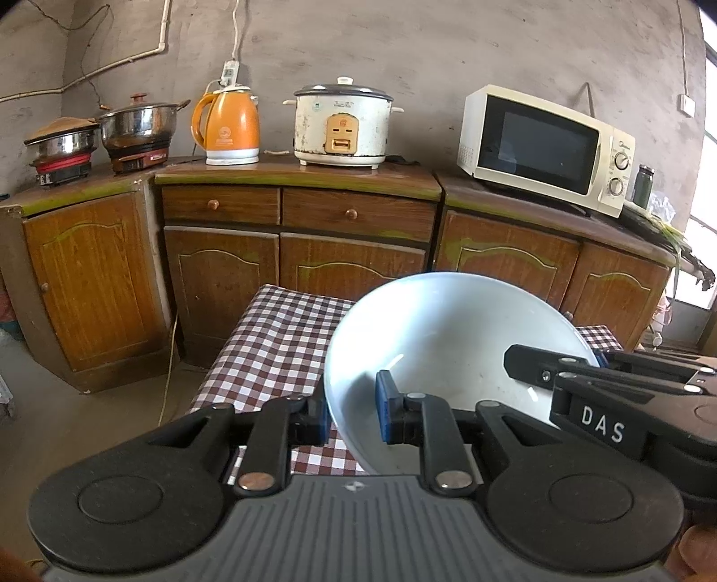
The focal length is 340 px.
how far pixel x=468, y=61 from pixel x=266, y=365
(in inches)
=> Roughly 45.9 in.
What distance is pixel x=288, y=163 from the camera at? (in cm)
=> Roughly 87.3 cm.
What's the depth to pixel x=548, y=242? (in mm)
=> Roughly 713 mm.
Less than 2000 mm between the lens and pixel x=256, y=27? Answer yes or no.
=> Yes.
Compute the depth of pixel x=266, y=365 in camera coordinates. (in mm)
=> Roughly 531 mm.
